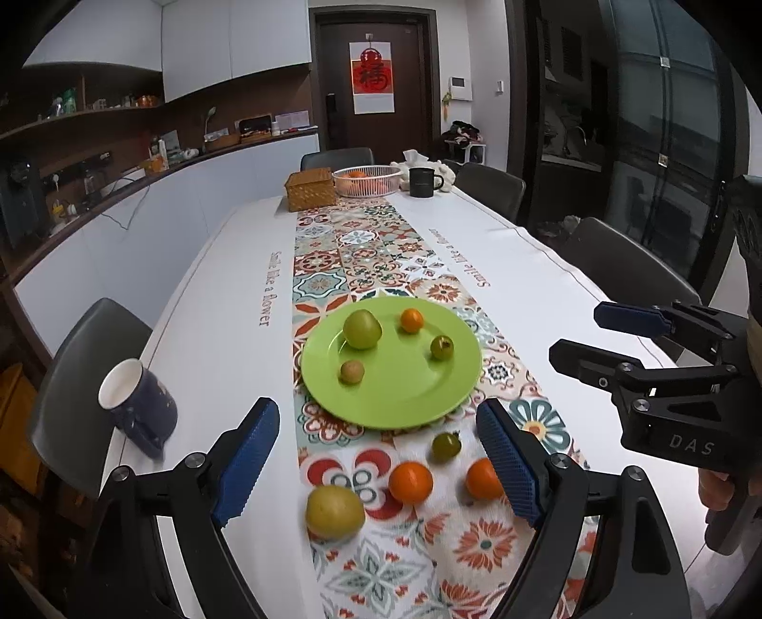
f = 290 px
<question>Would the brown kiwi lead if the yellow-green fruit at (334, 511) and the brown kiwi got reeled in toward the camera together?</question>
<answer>no</answer>
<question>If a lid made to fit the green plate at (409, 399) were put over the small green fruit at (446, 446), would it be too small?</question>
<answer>no</answer>
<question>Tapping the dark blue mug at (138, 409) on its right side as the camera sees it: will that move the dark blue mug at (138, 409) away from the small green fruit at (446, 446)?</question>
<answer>yes</answer>
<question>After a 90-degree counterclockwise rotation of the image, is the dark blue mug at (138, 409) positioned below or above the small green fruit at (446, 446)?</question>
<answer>below</answer>
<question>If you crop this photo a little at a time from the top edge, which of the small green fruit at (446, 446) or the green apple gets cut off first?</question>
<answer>the green apple</answer>
